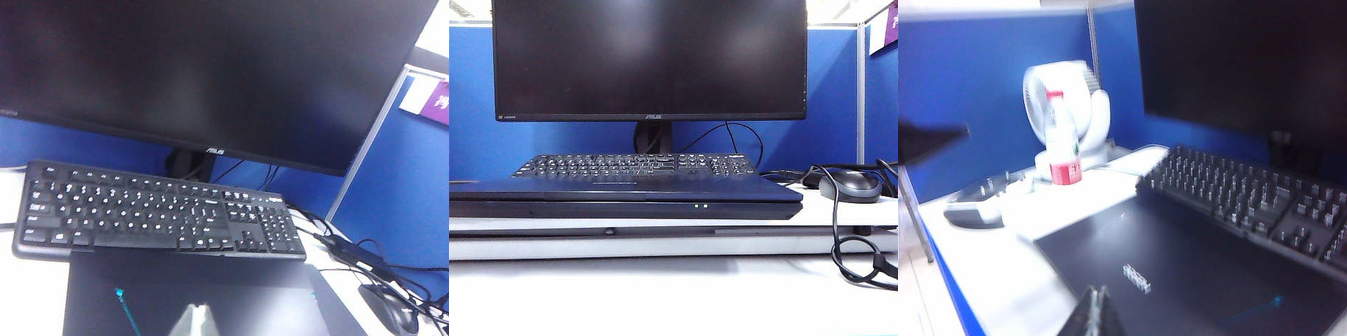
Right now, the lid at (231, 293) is 33.0 centimetres from the gripper tips.
